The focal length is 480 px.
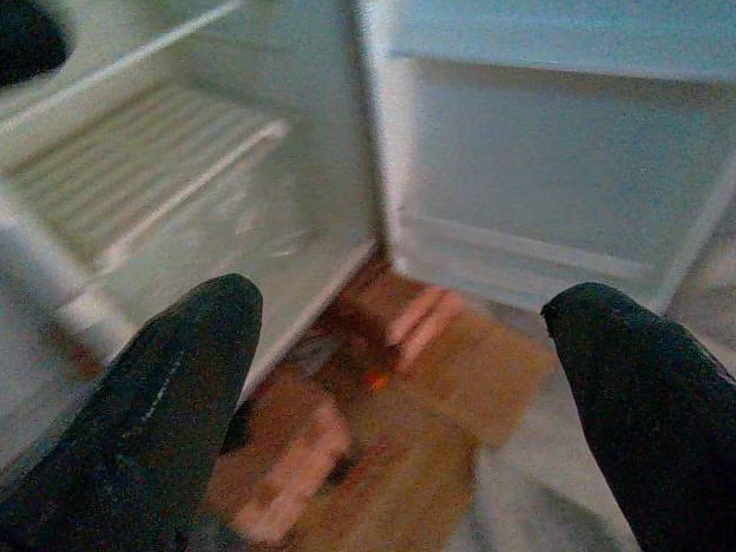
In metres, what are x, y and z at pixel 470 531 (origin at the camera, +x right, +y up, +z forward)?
(0.158, -0.396, 0.744)

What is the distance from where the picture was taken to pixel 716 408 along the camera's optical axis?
0.061 meters

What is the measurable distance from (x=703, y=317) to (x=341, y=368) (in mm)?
704

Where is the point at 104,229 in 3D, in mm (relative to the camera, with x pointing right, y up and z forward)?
(-294, 52, 532)

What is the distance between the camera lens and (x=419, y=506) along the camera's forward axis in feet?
2.546

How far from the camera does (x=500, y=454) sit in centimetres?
81.8

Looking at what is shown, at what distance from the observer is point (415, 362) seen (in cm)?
91.9

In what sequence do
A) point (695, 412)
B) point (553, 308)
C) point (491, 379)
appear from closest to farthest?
point (695, 412) < point (553, 308) < point (491, 379)

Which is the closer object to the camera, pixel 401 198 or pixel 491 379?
pixel 401 198

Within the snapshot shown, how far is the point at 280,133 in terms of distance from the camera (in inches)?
24.77

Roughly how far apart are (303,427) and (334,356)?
25.7cm

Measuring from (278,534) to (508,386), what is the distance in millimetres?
465

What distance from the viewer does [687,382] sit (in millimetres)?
65

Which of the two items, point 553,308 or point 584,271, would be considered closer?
point 553,308

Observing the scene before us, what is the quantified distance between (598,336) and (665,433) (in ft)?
0.074

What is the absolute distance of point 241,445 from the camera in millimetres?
661

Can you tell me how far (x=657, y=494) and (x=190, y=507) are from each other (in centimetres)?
6.7

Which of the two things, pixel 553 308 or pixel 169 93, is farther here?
pixel 169 93

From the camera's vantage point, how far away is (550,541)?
2.364 ft

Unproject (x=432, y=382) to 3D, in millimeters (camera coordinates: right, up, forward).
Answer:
(120, -200, 901)

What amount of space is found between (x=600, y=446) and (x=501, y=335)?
0.892 meters

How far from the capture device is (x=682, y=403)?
0.064m

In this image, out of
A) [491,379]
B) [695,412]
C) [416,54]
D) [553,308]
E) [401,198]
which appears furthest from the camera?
[491,379]
